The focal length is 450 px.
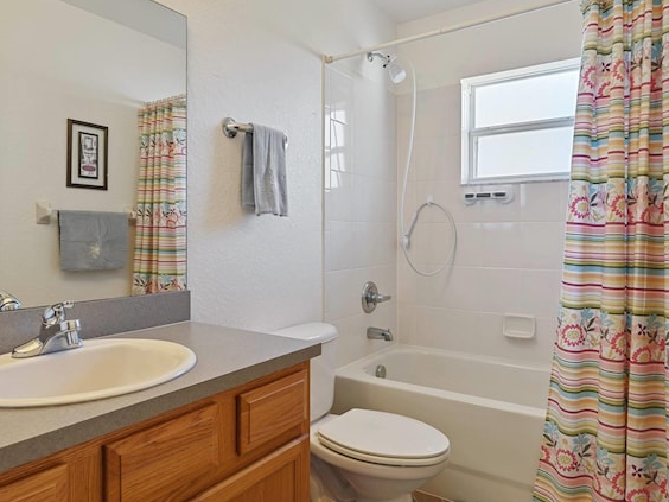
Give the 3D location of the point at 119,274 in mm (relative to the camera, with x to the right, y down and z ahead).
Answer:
(-648, 71, 1362)

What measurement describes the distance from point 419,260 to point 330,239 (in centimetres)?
79

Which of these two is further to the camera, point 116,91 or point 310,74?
point 310,74

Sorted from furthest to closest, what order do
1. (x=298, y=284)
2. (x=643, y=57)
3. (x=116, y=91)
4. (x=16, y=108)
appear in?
(x=298, y=284), (x=643, y=57), (x=116, y=91), (x=16, y=108)

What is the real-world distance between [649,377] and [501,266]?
1066 millimetres

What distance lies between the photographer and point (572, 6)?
2342 millimetres

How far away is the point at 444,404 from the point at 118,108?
1662 mm

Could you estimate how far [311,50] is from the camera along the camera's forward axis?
216cm

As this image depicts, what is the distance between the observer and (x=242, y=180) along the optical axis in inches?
68.5

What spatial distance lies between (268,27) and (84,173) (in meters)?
1.03

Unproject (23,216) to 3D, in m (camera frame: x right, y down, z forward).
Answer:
(-0.80, -0.09, 1.16)

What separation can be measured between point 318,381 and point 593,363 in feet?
3.42

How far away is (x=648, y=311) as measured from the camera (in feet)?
5.16

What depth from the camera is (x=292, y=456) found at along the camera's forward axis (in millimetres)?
1144

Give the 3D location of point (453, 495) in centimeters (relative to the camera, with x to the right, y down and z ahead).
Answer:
(52, 106, 199)

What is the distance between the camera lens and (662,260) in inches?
61.8

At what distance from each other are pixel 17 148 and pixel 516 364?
7.84 feet

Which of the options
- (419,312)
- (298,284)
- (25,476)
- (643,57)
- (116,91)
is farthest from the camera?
(419,312)

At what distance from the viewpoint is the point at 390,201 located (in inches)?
112

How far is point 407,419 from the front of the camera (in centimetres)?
175

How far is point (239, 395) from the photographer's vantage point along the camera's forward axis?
990 mm

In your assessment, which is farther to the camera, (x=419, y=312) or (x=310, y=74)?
(x=419, y=312)

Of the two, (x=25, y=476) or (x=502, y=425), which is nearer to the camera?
(x=25, y=476)
